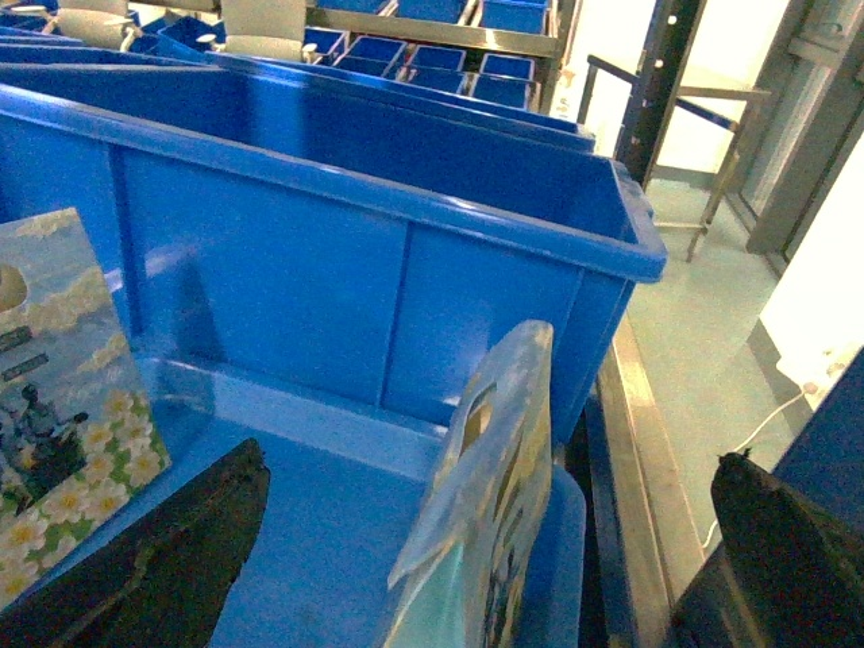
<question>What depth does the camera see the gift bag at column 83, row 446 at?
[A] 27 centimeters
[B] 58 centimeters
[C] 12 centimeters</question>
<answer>A</answer>
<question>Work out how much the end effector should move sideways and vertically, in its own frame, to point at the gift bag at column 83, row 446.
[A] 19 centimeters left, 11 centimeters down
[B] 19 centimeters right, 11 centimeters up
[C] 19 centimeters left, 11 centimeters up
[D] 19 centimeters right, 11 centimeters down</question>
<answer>A</answer>
